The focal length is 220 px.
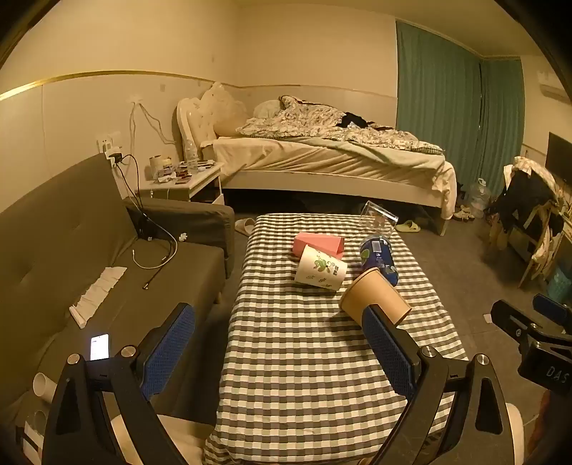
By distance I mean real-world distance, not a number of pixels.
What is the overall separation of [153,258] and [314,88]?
2705mm

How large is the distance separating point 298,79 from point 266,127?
1492 millimetres

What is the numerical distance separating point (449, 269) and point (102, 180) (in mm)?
2032

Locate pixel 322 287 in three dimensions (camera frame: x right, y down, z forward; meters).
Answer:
(0.079, 0.075, 0.379)

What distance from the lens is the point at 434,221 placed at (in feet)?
5.139

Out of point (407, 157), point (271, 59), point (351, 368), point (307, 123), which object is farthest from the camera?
point (271, 59)

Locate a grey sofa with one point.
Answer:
[72, 250]

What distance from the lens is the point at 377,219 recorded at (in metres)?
0.539

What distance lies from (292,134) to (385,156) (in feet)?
2.149

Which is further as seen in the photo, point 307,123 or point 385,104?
point 385,104

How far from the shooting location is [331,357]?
0.281m

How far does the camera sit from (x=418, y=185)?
52.02 inches

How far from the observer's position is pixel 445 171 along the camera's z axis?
1208 millimetres

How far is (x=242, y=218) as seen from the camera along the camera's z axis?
1661 millimetres

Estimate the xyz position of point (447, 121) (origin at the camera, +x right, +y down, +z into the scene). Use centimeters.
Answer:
(248.5, -180.1, 210.2)

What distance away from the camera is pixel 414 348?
70 millimetres

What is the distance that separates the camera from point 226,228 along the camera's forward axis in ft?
2.778

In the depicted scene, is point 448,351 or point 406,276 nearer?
point 448,351
